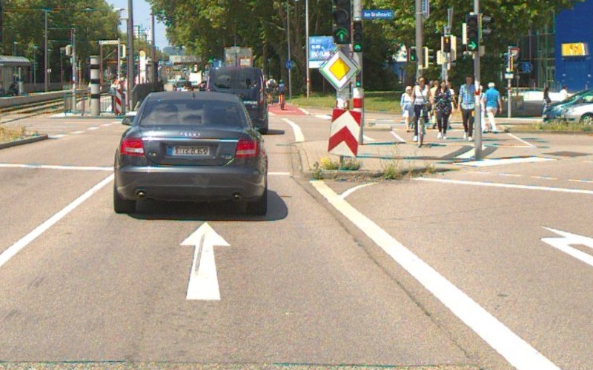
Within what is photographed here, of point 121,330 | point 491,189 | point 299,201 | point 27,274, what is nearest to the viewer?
point 121,330

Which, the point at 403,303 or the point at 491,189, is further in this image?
the point at 491,189

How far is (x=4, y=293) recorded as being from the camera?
338 inches

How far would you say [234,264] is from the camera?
1019cm

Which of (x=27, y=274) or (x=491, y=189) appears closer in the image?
(x=27, y=274)

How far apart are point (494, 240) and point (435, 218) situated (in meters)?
2.22

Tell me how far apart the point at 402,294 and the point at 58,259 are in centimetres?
316

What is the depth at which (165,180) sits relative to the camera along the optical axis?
13089mm

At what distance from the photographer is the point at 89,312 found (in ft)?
26.3

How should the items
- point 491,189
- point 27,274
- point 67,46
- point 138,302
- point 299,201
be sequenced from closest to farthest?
point 138,302, point 27,274, point 299,201, point 491,189, point 67,46

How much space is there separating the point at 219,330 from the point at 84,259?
3069 mm

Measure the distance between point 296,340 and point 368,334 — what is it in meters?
0.60

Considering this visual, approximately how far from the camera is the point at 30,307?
26.8ft

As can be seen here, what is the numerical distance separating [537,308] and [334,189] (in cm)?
951

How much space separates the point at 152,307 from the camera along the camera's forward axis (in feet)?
27.3

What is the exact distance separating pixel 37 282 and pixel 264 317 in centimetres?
206

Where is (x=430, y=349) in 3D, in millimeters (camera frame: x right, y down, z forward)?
(764, 897, 7027)

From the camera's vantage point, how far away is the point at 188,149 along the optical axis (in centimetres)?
1321

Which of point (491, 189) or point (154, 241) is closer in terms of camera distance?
point (154, 241)

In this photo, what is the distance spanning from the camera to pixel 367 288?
9273mm

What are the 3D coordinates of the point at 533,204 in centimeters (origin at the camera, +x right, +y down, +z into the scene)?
(319, 24, 1646)

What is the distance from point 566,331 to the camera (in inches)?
303

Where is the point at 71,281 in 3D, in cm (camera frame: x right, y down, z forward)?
(-174, 71, 929)
